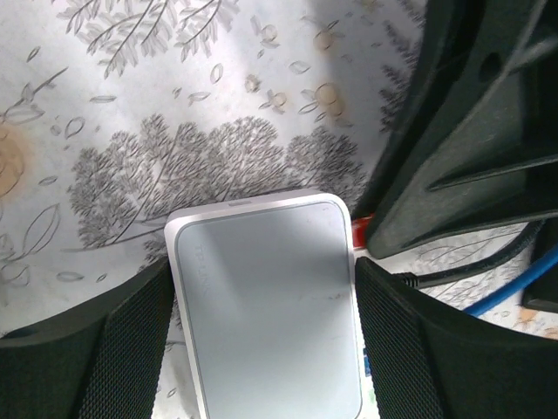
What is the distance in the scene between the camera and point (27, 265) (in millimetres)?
137

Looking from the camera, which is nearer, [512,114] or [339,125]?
[512,114]

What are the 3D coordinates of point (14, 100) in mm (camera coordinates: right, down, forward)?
(-94, -39, 131)

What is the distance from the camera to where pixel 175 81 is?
15.1 cm

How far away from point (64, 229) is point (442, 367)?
5.28 inches

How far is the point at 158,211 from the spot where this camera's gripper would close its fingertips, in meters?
0.05

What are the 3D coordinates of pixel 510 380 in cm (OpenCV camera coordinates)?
(3.4, 2.5, 5.5)

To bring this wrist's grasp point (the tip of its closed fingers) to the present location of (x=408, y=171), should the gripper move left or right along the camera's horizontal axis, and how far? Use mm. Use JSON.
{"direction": "right", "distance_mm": 52}

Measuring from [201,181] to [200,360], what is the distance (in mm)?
72

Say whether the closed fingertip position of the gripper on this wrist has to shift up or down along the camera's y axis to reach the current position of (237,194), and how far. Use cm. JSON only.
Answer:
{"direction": "up", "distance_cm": 2.7}

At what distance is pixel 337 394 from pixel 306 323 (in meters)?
0.04

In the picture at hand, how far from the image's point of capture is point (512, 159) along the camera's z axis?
0.13 metres

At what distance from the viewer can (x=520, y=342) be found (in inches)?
2.39

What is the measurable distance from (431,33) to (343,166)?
6.6 centimetres

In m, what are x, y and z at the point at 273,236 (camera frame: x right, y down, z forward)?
(-0.002, 0.010, 0.139)

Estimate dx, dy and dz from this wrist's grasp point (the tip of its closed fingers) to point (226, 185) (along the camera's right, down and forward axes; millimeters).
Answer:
(-18, -31, 13)

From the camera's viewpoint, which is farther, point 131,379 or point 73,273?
point 73,273

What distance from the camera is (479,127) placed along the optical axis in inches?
5.14

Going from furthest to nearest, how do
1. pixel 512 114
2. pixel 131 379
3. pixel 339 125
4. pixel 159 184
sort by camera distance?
pixel 339 125 → pixel 159 184 → pixel 512 114 → pixel 131 379

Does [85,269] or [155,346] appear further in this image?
[85,269]

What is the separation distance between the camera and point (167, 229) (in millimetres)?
131

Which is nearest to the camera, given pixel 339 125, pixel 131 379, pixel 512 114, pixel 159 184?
pixel 131 379

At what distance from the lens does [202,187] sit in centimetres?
15.9

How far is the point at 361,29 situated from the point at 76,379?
18.0 cm

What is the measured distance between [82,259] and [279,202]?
0.262ft

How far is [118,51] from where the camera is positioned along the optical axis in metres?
0.14

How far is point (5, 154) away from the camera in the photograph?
0.432 feet
